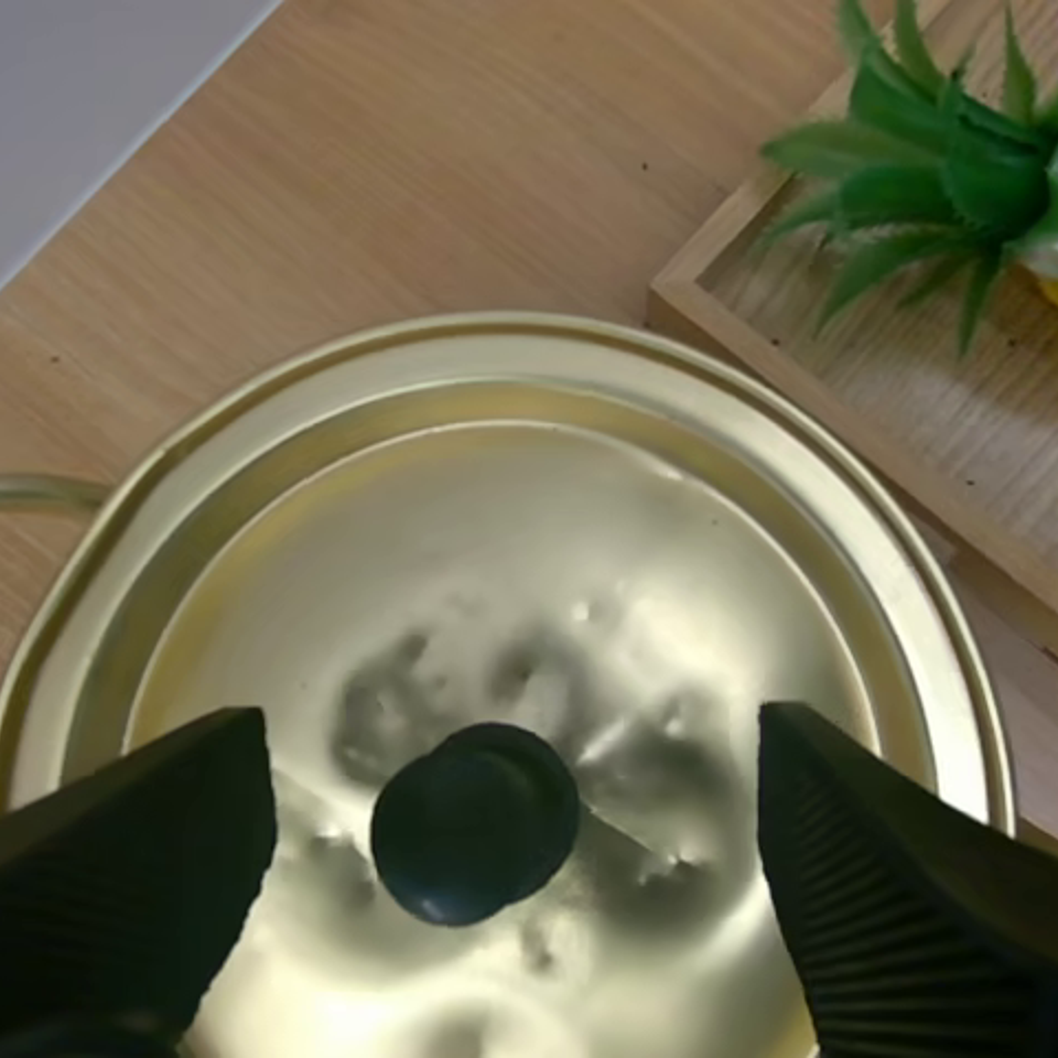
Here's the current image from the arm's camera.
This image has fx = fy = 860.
- The round black knob width, in inches?
= 1.3
- What distance separates the round black knob from the camera, in inches?
= 4.5
